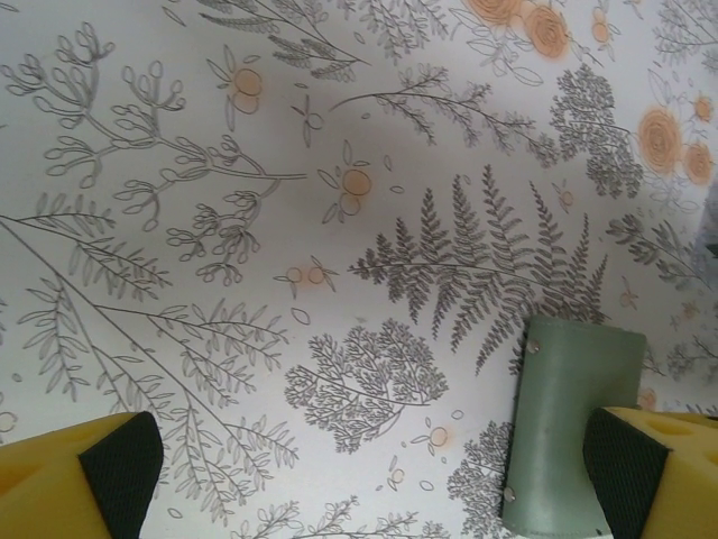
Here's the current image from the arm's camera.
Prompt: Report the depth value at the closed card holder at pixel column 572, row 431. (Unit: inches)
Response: 8.3 in, roughly.

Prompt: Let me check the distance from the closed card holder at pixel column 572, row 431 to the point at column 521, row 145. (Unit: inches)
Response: Somewhere around 5.7 in.

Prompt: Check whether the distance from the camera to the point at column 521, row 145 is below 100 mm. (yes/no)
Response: no

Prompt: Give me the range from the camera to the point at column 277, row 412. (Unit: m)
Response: 0.172 m or so.

